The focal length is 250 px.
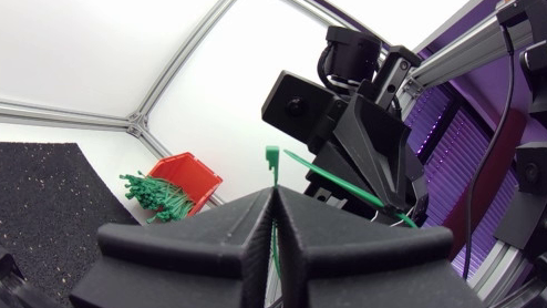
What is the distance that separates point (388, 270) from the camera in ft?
0.144

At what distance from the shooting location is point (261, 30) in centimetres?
81.7

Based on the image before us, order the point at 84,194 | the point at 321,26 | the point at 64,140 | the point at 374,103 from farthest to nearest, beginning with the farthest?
the point at 321,26
the point at 64,140
the point at 84,194
the point at 374,103

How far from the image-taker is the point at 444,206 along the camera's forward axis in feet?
7.626

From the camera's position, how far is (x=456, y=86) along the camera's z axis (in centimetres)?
203.8

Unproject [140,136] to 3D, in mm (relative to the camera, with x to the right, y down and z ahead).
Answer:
(-502, -53, 852)

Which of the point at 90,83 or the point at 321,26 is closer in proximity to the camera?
the point at 90,83

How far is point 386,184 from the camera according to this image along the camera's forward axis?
0.109 m

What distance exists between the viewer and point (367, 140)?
0.435 feet

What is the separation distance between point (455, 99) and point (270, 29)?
2.465 m

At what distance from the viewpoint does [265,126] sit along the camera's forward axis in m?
0.837

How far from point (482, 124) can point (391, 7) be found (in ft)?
8.836

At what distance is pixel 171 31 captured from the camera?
72.4 centimetres

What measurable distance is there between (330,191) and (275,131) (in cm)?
65.3

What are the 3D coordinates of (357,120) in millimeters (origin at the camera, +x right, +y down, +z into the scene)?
(50, -20, 144)

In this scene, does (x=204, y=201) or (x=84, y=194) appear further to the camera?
(x=204, y=201)

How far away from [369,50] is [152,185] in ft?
1.595

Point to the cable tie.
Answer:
(279, 265)
